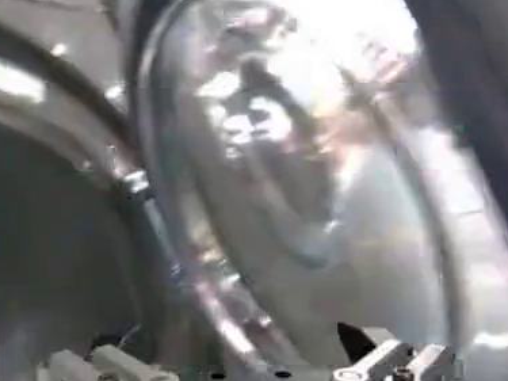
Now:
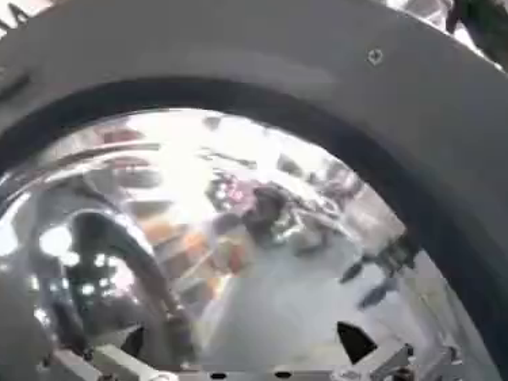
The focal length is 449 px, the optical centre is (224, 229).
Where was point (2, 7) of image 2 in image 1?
out of view
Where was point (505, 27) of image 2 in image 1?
out of view
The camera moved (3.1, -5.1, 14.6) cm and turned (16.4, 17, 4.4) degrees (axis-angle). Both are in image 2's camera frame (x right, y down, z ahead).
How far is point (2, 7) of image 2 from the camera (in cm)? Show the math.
Same point in image 1: out of view, so can't triangulate
Depth ~ 298.9 cm
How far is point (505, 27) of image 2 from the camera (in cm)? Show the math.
Same point in image 1: out of view, so can't triangulate
Depth ~ 116.4 cm
